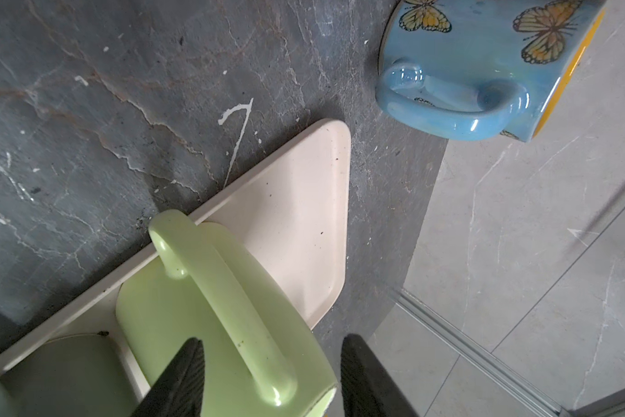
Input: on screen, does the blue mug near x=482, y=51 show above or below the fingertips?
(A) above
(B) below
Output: A
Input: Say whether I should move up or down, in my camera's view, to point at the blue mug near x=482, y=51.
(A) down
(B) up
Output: B
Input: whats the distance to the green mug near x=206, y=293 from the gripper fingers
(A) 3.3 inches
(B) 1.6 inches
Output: B
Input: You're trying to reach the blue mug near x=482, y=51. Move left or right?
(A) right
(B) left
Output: A
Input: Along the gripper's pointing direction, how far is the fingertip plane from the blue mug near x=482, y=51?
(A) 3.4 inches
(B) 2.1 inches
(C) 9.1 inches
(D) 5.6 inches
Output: D
